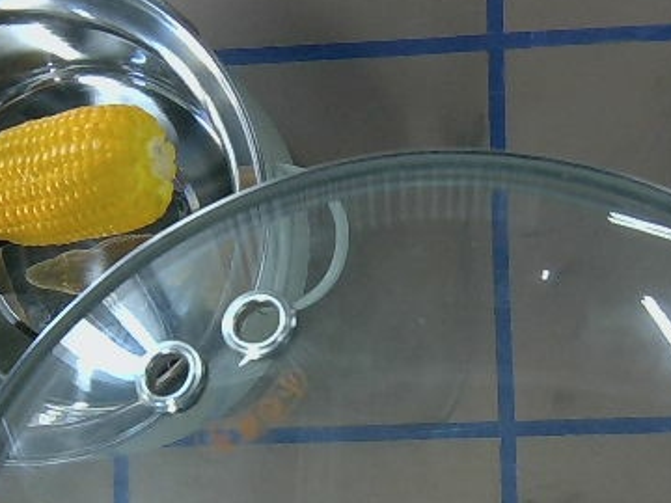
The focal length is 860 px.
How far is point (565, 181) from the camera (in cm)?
19.9
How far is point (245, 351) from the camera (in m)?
0.22
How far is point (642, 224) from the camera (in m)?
0.20
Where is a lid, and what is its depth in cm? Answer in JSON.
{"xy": [547, 364], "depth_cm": 51.4}
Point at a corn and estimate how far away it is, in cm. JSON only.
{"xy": [79, 174], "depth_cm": 33.9}
